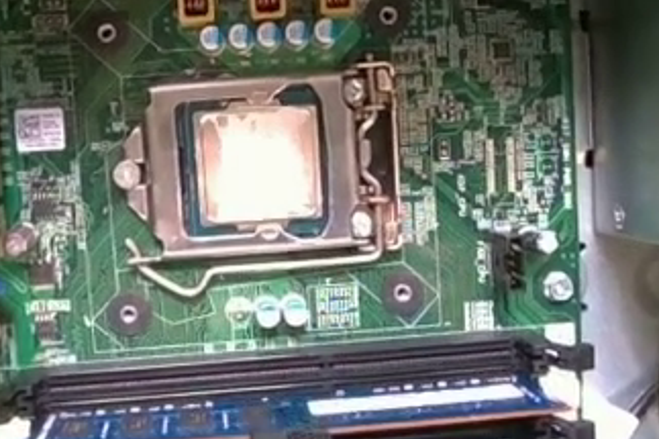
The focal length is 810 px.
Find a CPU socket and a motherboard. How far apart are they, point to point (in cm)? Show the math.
CPU socket: pixel (237, 168), depth ≈ 21.2 cm
Motherboard: pixel (96, 45), depth ≈ 21.4 cm
Offset across the image ≈ 5.0 cm
Depth offset = 21.4 − 21.2 = 0.2 cm
Distance = √(offset across the image² + depth offset²) = √(5.0² + 0.2²) = 5.0 cm
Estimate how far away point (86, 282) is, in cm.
21.9
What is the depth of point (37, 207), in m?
0.22
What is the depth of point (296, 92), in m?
0.21
